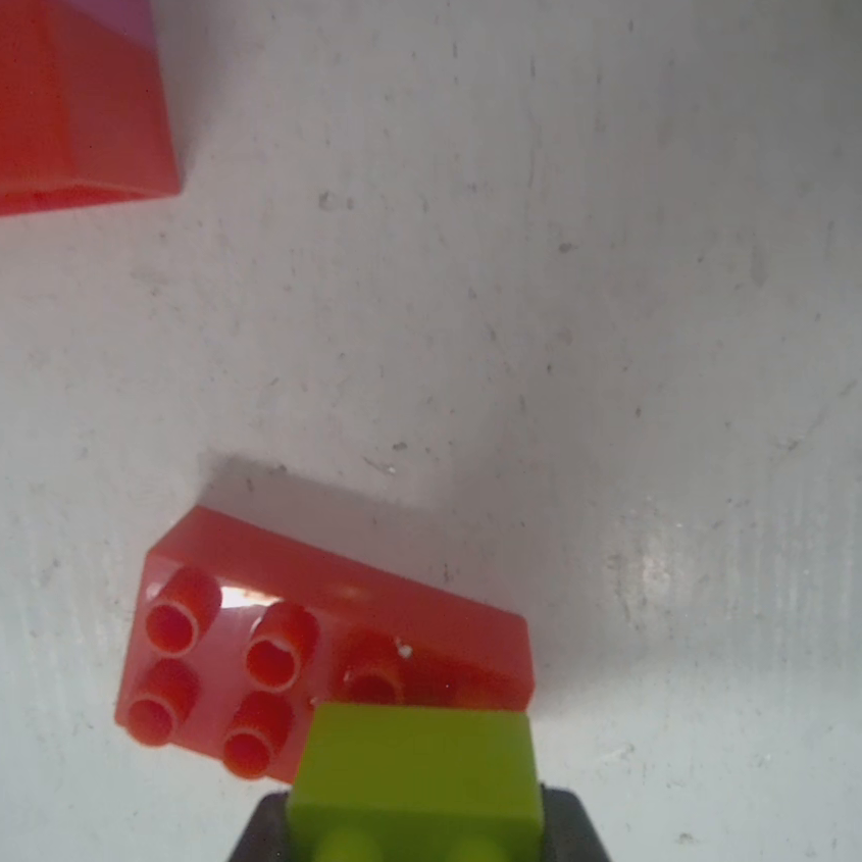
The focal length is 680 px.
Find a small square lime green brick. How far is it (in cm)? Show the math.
Pixel: (416, 795)
Edge pixels: (294, 858), (539, 858)
Size in pixels = 539 - 294 = 245 px
Real size ≈ 2.9 cm
Distance = focal length × real size / size in pixels = 680 × 2.9 / 245 = 8.0 cm
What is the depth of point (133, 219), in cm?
10.9
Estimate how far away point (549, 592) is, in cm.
12.0
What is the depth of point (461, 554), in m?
0.119
